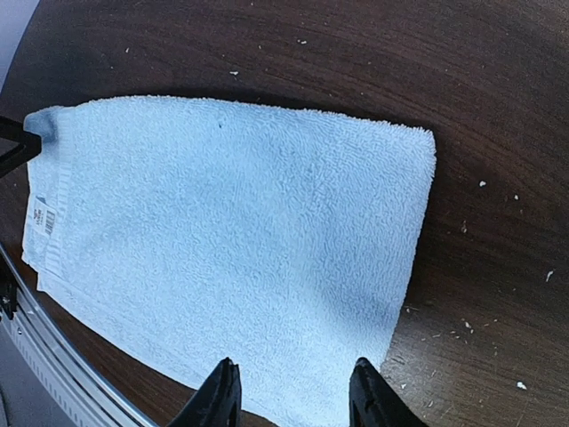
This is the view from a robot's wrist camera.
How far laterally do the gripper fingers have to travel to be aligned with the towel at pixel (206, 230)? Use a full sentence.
Compared with the fingertips, the towel at pixel (206, 230) sits off to the side by 4.8 cm left.
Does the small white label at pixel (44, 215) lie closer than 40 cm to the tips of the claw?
yep
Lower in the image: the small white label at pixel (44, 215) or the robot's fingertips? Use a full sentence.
In the image, the robot's fingertips appear lower than the small white label at pixel (44, 215).
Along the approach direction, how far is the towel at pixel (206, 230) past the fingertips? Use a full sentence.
Counting only the direction the gripper points, the towel at pixel (206, 230) is ahead of the jaw tips by 8.3 cm.
